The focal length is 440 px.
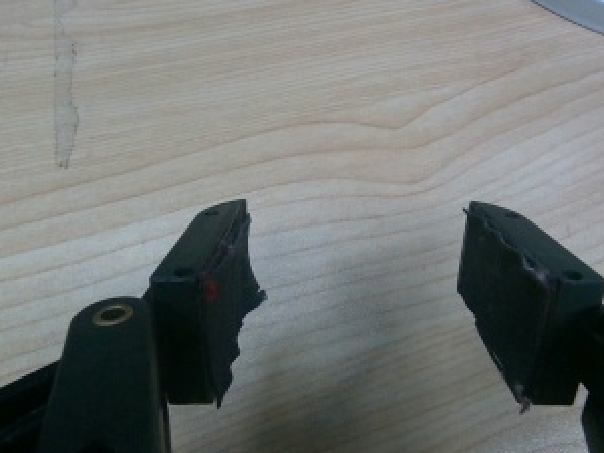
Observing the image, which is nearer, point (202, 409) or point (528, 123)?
point (202, 409)

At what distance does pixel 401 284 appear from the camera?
0.435ft

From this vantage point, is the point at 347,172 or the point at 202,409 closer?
the point at 202,409

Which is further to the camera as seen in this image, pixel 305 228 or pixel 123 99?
pixel 123 99

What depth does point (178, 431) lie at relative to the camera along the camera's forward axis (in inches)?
4.61

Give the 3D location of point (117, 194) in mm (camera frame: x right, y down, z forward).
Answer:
(-65, -11, 156)

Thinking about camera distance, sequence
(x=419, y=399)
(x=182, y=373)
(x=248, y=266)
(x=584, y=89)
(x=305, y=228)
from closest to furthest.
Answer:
1. (x=182, y=373)
2. (x=248, y=266)
3. (x=419, y=399)
4. (x=305, y=228)
5. (x=584, y=89)

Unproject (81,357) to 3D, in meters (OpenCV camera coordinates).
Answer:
(-0.030, 0.018, 0.060)

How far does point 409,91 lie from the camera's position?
0.561 feet

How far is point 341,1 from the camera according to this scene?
201 millimetres

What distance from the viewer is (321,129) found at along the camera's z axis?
16.4 centimetres

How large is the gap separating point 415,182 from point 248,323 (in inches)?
2.88

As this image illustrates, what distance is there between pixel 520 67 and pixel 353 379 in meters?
0.14

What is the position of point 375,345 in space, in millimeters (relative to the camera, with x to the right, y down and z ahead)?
(21, 34, 125)

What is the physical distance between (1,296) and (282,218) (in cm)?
9.2

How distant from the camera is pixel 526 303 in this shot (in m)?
0.07

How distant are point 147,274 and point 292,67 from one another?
0.10 metres

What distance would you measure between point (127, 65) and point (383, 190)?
123mm

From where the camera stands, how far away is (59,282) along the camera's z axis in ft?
0.46

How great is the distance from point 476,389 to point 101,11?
0.729ft

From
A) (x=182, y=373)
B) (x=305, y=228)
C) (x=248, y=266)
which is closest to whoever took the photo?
(x=182, y=373)

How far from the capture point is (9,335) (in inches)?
5.25

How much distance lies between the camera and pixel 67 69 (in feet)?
0.62
